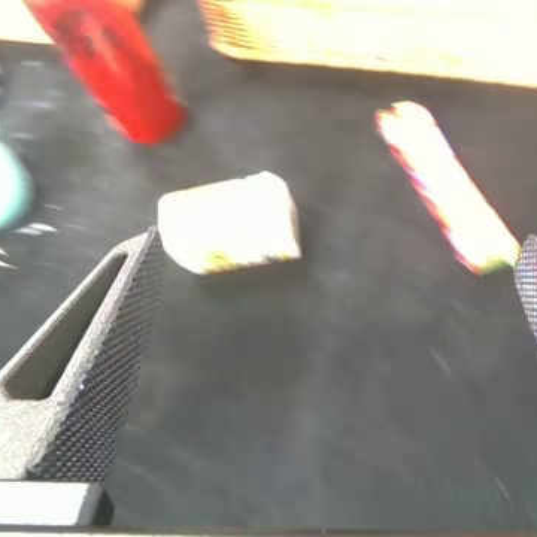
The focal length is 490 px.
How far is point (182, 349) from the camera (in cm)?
32.9
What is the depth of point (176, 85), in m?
0.422
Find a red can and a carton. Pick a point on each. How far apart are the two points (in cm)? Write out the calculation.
Red can: at (106, 67), depth ≈ 32.5 cm
Carton: at (228, 224), depth ≈ 30.9 cm
Offset in the image plane ≈ 13.8 cm
Depth offset = 32.5 - 30.9 = 1.6 cm
Straight-line distance = sqrt(offset in the image plane^2 + depth offset^2) = sqrt(13.8^2 + 1.6^2) = 13.9 cm
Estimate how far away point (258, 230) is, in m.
0.306
